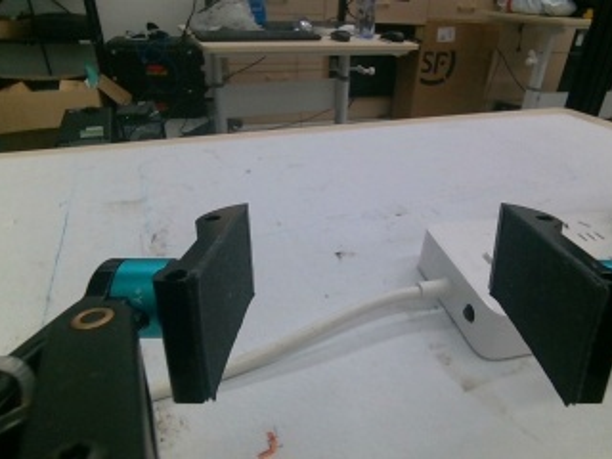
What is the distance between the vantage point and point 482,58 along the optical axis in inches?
102.07

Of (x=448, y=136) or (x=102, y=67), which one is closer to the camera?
(x=448, y=136)

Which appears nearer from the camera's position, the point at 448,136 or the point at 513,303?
the point at 513,303

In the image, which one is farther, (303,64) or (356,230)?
(303,64)

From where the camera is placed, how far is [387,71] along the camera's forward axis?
8.789 ft

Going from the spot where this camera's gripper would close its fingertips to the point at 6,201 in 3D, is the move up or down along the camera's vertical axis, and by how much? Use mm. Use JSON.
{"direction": "up", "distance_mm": 23}

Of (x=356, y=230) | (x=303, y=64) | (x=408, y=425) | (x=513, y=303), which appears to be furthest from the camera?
(x=303, y=64)

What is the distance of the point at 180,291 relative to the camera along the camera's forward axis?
2.91 inches

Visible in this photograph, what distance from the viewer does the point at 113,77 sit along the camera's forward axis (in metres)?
2.573

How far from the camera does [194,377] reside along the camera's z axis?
79 mm

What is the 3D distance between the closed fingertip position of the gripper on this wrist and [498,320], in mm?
113

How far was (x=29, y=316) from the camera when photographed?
0.749 feet

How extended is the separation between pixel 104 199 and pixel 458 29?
8.693ft

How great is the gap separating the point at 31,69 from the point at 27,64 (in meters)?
0.035

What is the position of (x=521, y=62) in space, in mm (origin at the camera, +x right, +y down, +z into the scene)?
(1384, -1076, 2557)

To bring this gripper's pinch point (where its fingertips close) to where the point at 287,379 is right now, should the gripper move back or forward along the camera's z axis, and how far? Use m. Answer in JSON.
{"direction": "forward", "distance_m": 0.082}

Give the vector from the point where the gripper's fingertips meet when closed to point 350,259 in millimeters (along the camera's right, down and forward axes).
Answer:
(12, 18, 164)

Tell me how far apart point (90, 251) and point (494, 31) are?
114.55 inches

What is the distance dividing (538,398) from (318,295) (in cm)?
12.3

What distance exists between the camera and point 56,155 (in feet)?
1.376

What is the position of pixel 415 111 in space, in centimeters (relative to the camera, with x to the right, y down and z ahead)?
(71.2, -75.7, 262.7)

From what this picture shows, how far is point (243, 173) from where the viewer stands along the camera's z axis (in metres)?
0.392

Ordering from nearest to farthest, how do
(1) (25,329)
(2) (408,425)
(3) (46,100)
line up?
(2) (408,425) → (1) (25,329) → (3) (46,100)

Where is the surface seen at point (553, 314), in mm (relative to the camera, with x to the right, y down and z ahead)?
(51, 17, 81)

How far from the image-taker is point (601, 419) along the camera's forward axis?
0.171m

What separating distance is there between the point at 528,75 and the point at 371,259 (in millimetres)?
2771
